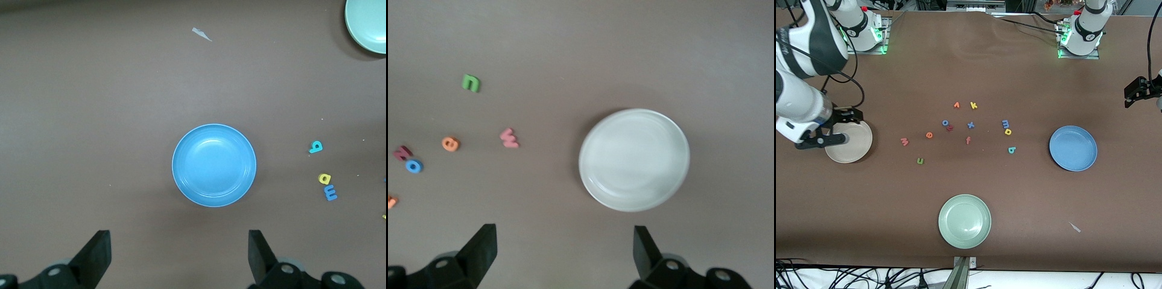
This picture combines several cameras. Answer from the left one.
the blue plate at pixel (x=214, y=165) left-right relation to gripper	right
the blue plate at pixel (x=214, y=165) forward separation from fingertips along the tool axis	15.8 in
